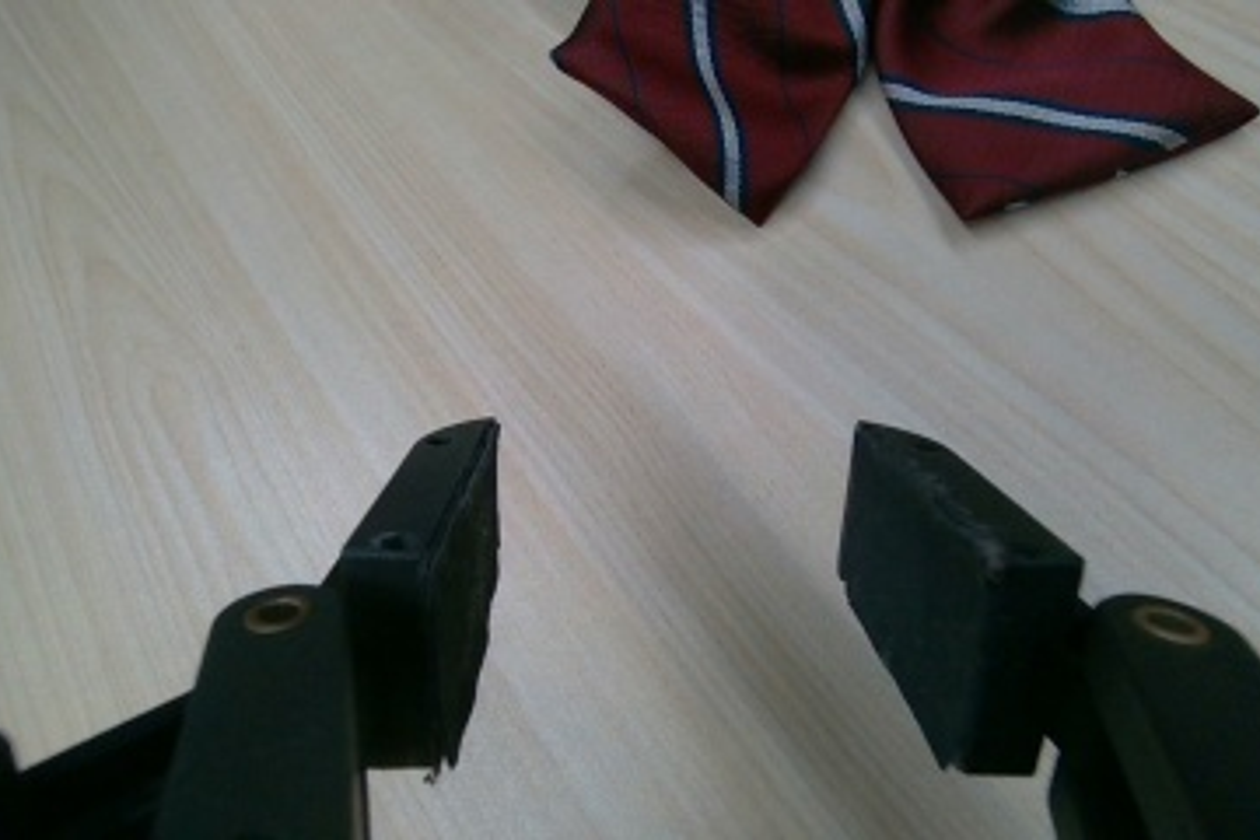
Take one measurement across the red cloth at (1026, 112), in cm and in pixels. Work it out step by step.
True span ≈ 13.1 cm
Opposite edges: (628, 112), (1254, 112)
Span in pixels = 1254 - 628 = 626 px
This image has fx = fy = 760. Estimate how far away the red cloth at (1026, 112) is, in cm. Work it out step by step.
Depth = focal length · true span / span in pixels = 760 · 13.1 / 626 = 15.9 cm
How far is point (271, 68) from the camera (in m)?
0.231
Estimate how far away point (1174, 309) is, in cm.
15.2
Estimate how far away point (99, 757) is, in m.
0.062
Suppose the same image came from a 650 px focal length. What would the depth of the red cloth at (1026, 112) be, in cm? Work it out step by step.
Depth = focal length · true span / span in pixels = 650 · 13.1 / 626 = 13.6 cm
